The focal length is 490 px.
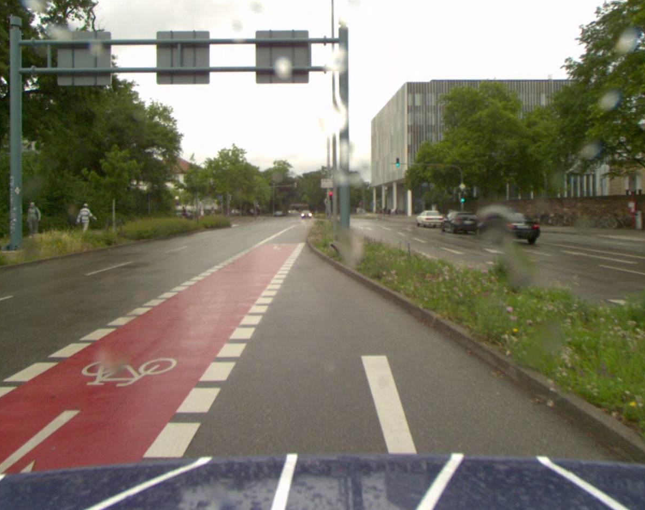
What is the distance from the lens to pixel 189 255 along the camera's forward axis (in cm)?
1777

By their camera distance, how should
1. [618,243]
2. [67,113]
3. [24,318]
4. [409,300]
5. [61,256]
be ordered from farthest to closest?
[67,113]
[618,243]
[61,256]
[24,318]
[409,300]

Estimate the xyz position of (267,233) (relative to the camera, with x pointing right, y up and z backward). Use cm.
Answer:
(-364, 146, -3107)

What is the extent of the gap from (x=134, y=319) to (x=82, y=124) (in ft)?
95.3

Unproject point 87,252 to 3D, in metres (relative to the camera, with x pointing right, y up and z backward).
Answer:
(-9.08, 0.15, -18.32)

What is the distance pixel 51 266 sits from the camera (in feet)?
50.2

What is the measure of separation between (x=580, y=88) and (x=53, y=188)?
107 feet

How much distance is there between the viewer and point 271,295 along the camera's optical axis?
31.1ft

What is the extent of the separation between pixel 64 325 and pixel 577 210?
1528 inches

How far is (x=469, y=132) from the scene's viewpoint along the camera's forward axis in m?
52.3

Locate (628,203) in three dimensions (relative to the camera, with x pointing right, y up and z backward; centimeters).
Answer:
(1994, 356, -3336)

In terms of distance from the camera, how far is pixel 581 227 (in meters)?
35.9

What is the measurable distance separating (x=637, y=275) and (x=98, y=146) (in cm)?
3788

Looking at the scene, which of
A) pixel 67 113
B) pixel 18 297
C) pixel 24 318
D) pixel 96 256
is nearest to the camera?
pixel 24 318

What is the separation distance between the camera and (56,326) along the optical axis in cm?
732

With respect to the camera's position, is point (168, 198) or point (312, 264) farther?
point (168, 198)

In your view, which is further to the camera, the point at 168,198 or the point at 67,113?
the point at 168,198

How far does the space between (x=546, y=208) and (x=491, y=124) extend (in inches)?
497

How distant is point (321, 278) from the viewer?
37.0 ft

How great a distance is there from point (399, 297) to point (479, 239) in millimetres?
20163

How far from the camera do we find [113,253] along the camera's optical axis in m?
19.0

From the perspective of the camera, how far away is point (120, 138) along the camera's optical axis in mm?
39236

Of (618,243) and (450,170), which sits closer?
(618,243)
